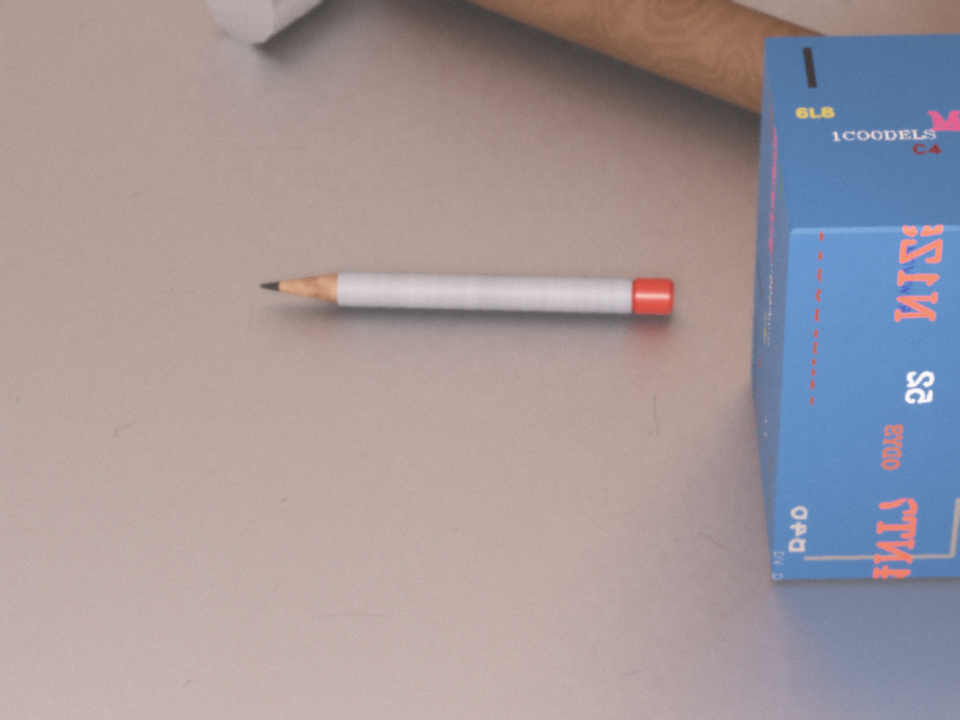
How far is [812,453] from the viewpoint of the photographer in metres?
0.58

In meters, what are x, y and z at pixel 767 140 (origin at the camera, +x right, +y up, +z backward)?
(0.061, 0.046, -0.592)

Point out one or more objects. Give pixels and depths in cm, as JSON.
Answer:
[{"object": "pen", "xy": [486, 291], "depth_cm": 67.0}]

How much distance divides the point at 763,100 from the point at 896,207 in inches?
2.53

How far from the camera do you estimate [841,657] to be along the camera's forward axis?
58.3 centimetres

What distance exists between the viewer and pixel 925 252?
544mm

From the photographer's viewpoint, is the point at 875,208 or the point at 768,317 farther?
the point at 768,317

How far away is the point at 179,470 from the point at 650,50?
0.610 ft

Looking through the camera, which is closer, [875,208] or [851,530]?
[875,208]

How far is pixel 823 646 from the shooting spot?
585 mm

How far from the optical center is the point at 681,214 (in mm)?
703

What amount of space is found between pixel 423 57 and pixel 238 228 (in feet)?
0.29

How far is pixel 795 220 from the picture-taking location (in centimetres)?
54.3

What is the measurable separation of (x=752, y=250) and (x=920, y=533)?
0.398 ft

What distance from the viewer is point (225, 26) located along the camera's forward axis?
772 mm

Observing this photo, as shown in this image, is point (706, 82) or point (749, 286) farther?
point (706, 82)

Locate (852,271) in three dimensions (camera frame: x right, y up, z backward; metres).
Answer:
(0.073, 0.017, -0.547)

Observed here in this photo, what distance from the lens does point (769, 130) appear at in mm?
586
